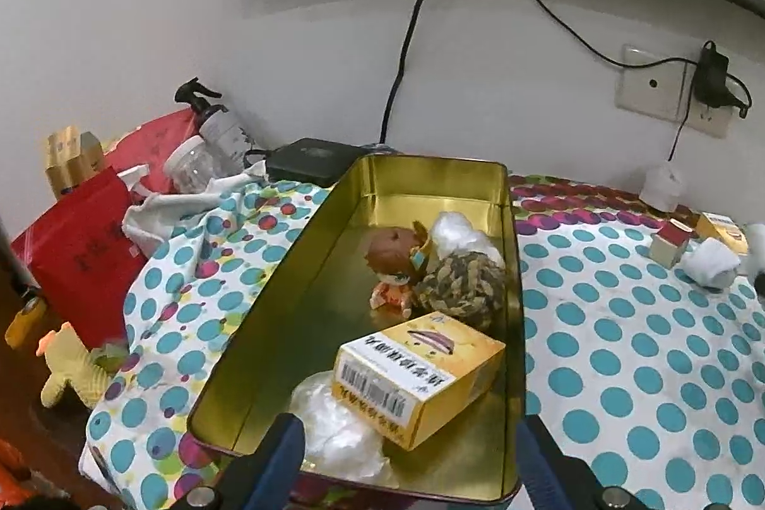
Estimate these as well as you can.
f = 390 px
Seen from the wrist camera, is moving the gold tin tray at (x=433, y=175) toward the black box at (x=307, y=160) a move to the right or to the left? Left.
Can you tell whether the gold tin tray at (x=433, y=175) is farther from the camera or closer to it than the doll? Farther.
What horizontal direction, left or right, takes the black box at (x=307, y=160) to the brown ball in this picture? Right.
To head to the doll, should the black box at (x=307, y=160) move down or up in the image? Down.
